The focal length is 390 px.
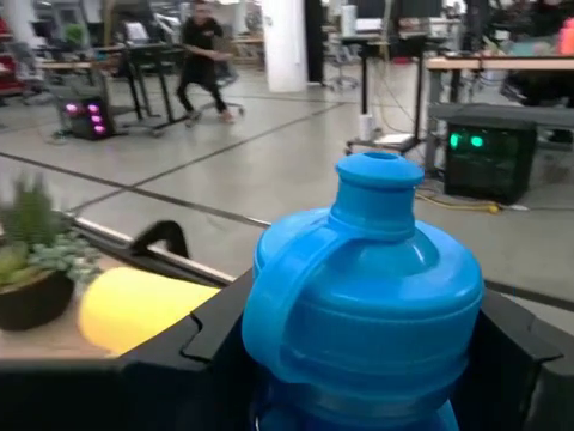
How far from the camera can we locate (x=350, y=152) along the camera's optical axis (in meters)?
3.500

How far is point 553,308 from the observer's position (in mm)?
1557

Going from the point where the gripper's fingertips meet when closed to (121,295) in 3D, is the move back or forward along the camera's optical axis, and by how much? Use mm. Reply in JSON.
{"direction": "forward", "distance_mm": 223}

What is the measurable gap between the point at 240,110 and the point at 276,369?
17.098ft

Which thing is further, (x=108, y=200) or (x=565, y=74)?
(x=108, y=200)

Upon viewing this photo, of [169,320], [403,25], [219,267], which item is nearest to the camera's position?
[169,320]

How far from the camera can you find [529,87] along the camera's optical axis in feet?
7.974

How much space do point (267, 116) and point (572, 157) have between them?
3.281 m

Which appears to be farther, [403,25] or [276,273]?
[403,25]

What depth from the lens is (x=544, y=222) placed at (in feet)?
7.114

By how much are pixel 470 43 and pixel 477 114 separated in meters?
0.619

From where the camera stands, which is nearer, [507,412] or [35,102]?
[507,412]

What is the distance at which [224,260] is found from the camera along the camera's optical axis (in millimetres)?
2087

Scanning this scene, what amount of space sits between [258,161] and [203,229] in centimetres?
123.1

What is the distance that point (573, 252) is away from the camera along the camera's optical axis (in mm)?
1881

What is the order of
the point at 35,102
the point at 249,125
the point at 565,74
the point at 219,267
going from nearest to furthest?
the point at 219,267
the point at 565,74
the point at 249,125
the point at 35,102

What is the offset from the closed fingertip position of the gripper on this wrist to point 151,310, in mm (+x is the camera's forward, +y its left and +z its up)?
(205, 123, -56)

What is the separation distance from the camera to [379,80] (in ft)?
12.270

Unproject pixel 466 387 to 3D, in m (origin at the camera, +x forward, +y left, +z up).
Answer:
(0.078, -0.037, -0.035)

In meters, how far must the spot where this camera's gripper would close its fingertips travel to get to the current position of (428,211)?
2.483

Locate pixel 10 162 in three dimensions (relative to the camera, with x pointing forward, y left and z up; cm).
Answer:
(399.6, 273.3, 52.7)

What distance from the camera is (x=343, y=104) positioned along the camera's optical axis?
16.581 feet

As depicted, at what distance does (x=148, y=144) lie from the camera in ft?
13.796

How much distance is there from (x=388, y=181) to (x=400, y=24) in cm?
323.2

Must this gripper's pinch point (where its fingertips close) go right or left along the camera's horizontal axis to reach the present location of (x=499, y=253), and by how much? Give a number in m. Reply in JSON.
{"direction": "right", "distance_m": 1.081}

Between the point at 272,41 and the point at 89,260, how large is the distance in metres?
5.596

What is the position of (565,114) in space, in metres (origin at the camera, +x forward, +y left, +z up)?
(2.216, -1.657, 0.603)
